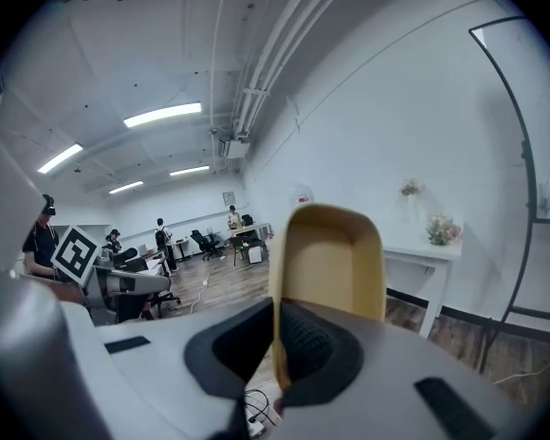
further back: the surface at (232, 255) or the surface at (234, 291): the surface at (232, 255)
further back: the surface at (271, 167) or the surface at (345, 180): the surface at (271, 167)
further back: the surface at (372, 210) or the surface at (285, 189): the surface at (285, 189)
